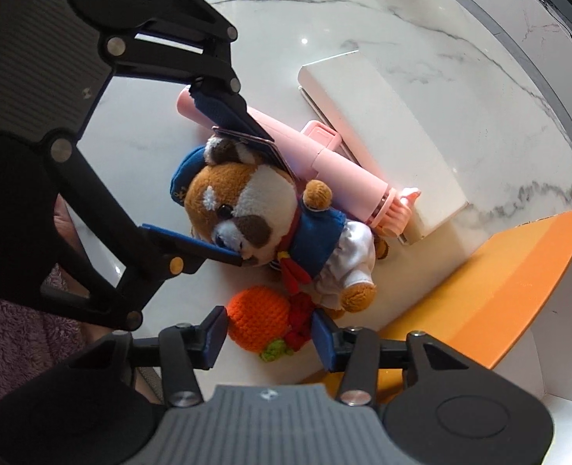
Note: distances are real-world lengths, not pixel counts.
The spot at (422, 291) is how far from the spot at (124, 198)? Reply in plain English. Approximately 22.3 centimeters.
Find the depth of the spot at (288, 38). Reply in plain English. About 21.6 centimeters from the camera.
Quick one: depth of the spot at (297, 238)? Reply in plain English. Looks like 14.0 centimeters.
